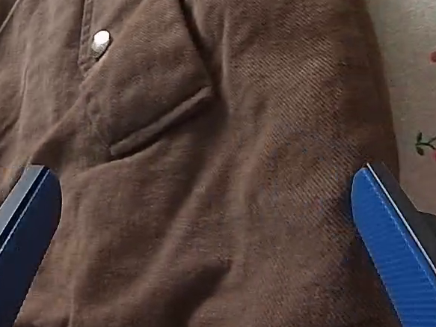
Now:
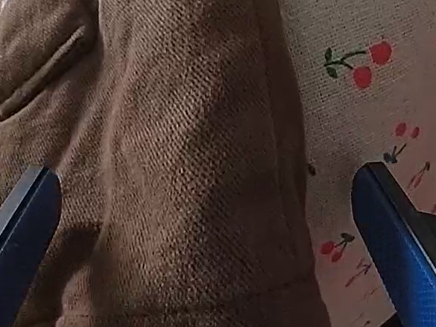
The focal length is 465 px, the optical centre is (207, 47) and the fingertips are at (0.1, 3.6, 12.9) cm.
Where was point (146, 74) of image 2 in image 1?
[287, 145]
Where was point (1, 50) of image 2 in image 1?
[114, 94]
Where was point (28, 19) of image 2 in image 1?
[146, 70]
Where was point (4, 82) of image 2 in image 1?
[118, 126]
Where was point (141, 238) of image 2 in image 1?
[282, 276]
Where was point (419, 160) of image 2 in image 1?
out of view
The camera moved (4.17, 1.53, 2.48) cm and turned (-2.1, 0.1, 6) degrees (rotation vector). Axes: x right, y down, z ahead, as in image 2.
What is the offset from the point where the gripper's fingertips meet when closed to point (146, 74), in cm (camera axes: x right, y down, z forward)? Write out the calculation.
In image 1: (287, 145)
Lens distortion: small
With the camera's turn undone = (287, 145) rotated by (2.1, -0.1, -6) degrees = (294, 119)
Parallax in x = 294 - 146 = 148 px
Pixels from centre = 294 - 207 = 87 px
Depth = (focal length · move right - pixels from centre · move ahead) / parallax = (465 · 4.17 - 87 · 2.48) / 148 = (1939.05 - 215.76) / 148 = 1723.29 / 148 = 11.6 cm
Right of the camera = (x - centre x) · depth / focal length = (146 - 207) · 11.6 / 465 = -1.5 cm
Down from the camera = (y - centre y) · depth / focal length = (74 - 47) · 11.6 / 465 = 0.7 cm
From the fingertips = (right, down, depth) - fingertips = (-1.5, 0.7, 11.6) - (0.1, 3.6, 12.9) = (-1.6, -2.9, -1.3) cm
Is that point where the fingertips would close? no
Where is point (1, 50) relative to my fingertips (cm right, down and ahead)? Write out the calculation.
In image 1: (114, 94)
Lens distortion: too large to triangulate
Depth ≈ 16.6 cm
Right of the camera ≈ -7.9 cm
Down from the camera ≈ 0.1 cm
From the fingertips = (right, down, depth) - fingertips = (-7.9, 0.1, 16.6) - (0.1, 3.6, 12.9) = (-8.0, -3.5, 3.7) cm
Is that point where the fingertips would close? no
